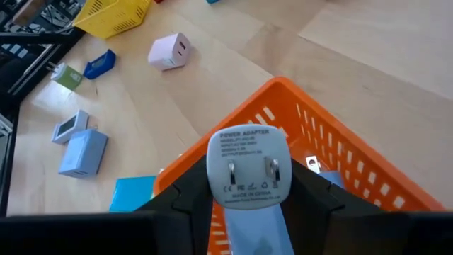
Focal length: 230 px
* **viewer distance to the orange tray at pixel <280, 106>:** 14.1 centimetres
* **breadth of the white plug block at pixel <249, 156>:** 3.0 centimetres
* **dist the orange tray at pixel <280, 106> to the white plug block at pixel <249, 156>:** 6.8 centimetres
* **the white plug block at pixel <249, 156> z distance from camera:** 8.2 centimetres
